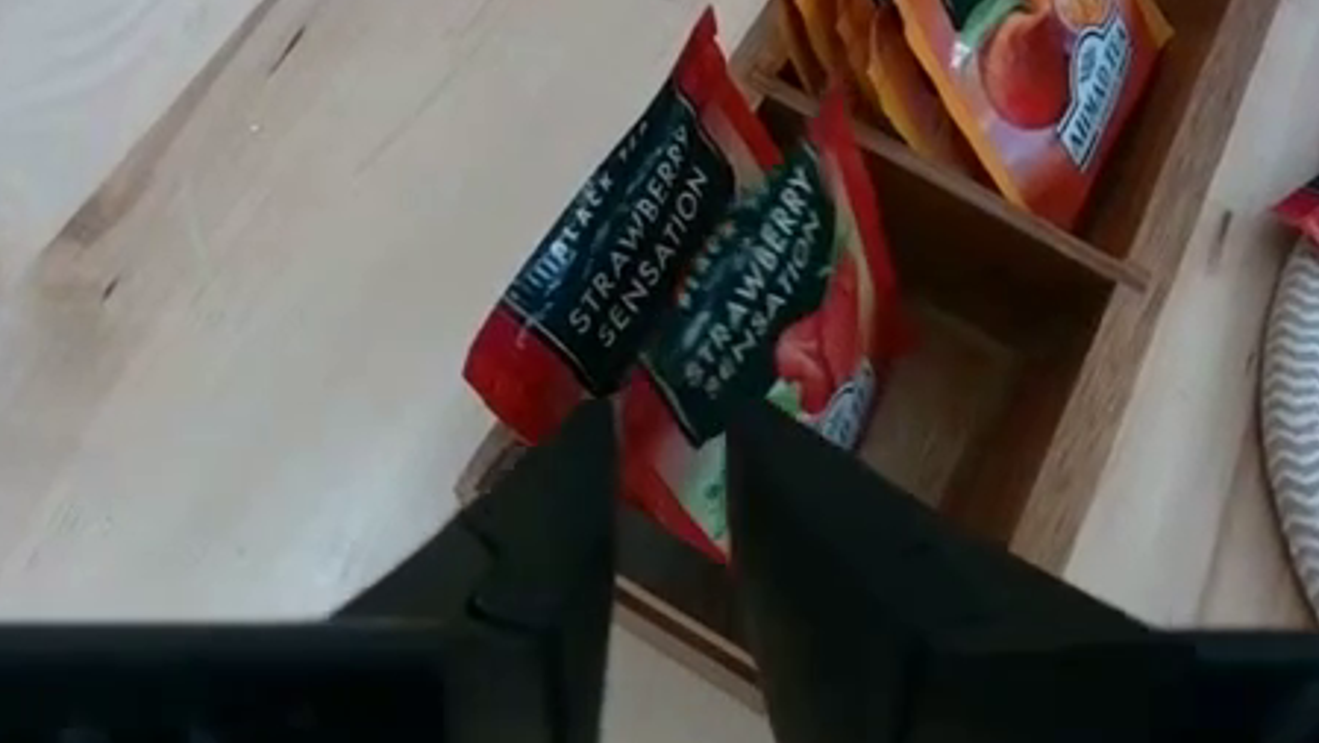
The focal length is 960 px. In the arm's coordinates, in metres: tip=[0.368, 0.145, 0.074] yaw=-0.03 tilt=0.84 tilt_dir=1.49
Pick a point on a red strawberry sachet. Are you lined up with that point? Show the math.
Red strawberry sachet: at (777, 315)
Going straight down, the gripper lands at: (661, 484)
Error right in the image ≈ 0.017 m
Error up in the image ≈ 0.024 m
Image right, in the arm's axes = (cos(yaw), sin(yaw)) = (cos(-0.03), sin(-0.03)) = (1.000, -0.030)
Image up, in the arm's axes = (-sin(yaw), cos(yaw)) = (0.030, 1.000)
Move = error right × image right + error up × image up = 0.017 × (1.000, -0.030) + 0.024 × (0.030, 1.000) = (0.018, 0.023) m
Goal = tip + move = (0.368, 0.145) + (0.018, 0.023) = (0.386, 0.168) m
Distance to move = √(0.018² + 0.023²) = 0.029 m
Lined up (within 0.02 m)? 0.029 ≥ 0.02, so no
